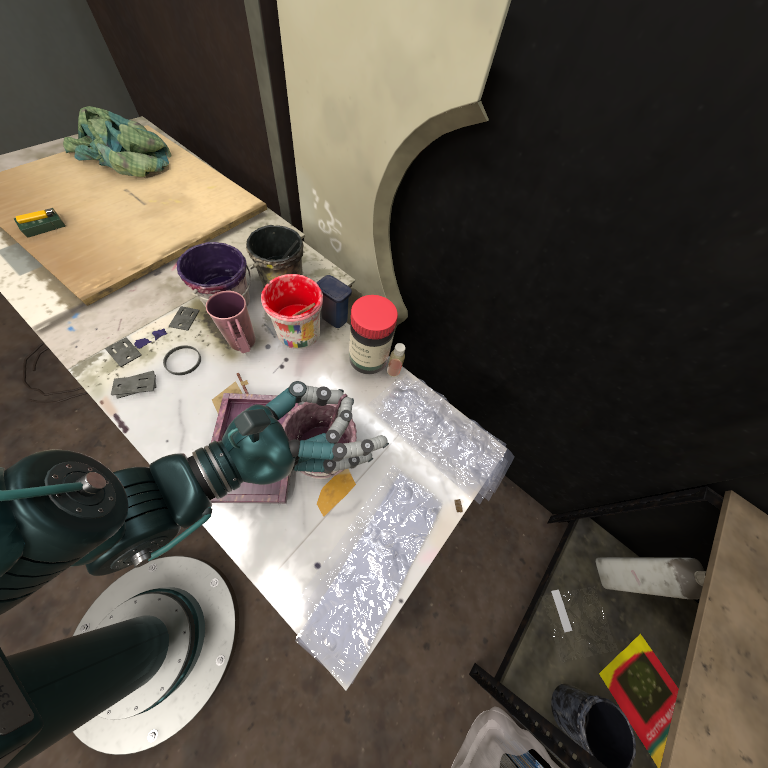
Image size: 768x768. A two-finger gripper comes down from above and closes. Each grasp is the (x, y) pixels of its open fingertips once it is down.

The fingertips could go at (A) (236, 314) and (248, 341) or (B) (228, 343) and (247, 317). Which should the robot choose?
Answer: A

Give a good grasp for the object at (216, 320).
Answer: [[211, 329], [254, 319]]

